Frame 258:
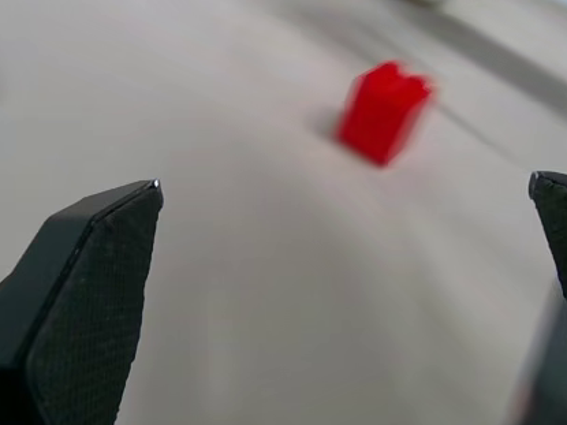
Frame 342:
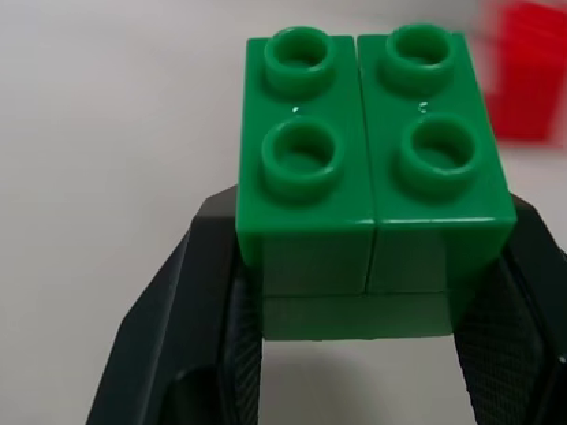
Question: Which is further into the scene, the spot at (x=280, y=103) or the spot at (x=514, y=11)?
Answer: The spot at (x=514, y=11) sits farther back.

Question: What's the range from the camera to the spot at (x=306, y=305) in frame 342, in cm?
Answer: That's 8.2cm.

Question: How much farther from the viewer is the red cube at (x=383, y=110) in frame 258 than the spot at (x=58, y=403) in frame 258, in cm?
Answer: My estimate is 18.3cm.

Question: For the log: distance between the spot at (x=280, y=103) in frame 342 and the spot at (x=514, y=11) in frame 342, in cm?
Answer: My estimate is 13.0cm.

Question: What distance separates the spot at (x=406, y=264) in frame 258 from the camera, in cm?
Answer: Close to 22.1cm.

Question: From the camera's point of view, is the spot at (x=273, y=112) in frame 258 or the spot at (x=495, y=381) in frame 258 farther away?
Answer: The spot at (x=273, y=112) in frame 258 lies farther out.

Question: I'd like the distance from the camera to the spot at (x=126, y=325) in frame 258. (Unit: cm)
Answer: Somewhere near 8.5cm.

